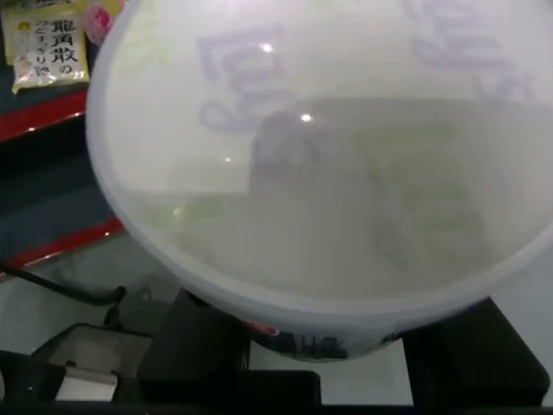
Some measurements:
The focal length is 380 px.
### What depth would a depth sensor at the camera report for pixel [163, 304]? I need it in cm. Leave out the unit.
107

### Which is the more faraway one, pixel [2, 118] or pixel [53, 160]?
pixel [53, 160]

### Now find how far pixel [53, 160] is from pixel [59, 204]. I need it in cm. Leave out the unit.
13

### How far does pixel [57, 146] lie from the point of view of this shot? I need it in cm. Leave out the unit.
108

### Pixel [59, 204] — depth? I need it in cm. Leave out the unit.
104

